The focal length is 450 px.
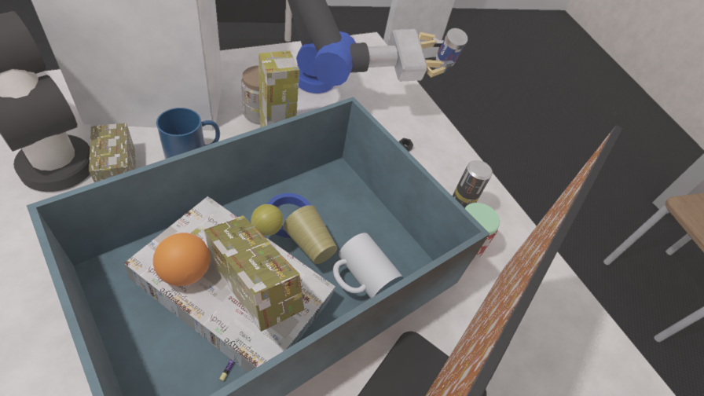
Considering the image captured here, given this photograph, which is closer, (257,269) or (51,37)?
(257,269)

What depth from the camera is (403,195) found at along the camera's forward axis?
901mm

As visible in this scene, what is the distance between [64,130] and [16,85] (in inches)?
4.20

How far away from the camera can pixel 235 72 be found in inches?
47.29

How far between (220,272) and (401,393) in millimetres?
352

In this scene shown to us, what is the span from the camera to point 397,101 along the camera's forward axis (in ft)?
4.01

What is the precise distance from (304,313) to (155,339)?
0.803ft

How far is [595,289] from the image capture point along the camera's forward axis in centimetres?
201.5

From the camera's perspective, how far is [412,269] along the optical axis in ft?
2.89

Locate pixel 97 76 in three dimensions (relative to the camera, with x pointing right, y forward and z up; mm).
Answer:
(-521, 914, 249)

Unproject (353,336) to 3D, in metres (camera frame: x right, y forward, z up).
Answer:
(0.002, 0.694, -0.216)

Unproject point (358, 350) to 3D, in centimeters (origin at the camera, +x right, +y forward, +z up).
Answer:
(1.1, 76.7, -26.1)

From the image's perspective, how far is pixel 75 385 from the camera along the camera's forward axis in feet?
2.20

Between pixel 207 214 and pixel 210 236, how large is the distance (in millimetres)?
118

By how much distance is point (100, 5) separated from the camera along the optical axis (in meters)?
0.80

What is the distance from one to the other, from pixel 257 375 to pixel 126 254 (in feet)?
1.35

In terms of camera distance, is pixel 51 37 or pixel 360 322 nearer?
pixel 360 322

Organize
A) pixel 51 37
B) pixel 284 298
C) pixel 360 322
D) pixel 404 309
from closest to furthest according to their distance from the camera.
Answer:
pixel 284 298
pixel 360 322
pixel 404 309
pixel 51 37

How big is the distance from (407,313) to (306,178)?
372mm

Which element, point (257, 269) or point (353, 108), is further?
point (353, 108)

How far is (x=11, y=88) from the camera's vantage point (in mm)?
752

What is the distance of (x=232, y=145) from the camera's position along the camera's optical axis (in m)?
0.81

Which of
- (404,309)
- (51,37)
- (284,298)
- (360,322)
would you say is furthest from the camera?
(51,37)
